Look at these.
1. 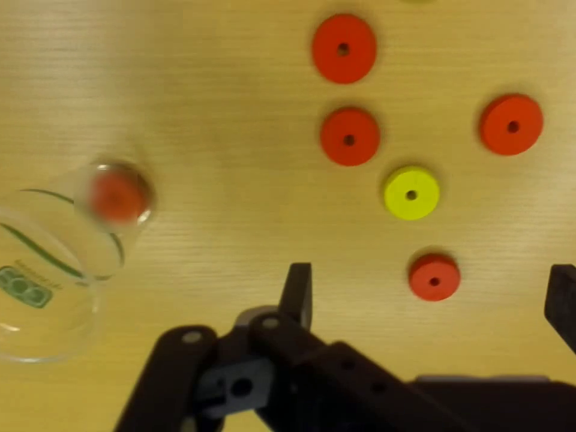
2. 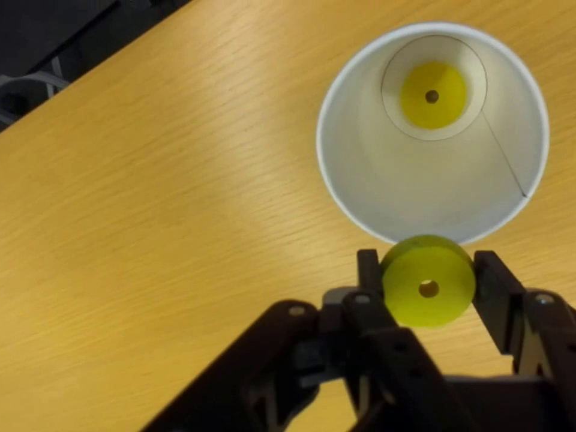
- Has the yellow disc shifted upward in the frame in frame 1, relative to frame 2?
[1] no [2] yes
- 1
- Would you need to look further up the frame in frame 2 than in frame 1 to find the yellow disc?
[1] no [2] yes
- 2
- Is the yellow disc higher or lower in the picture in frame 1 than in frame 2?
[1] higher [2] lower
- 2
